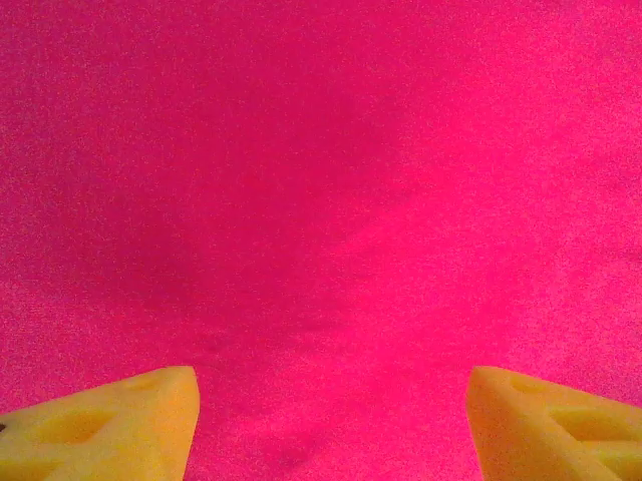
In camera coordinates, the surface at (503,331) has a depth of 20 centimetres.
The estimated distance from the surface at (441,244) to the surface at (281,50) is 10 centimetres.
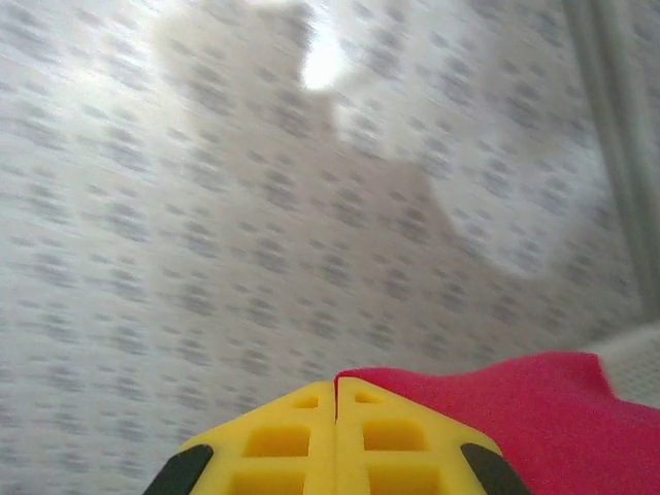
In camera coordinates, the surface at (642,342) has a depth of 51 centimetres.
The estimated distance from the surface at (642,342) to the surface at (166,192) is 62 centimetres.
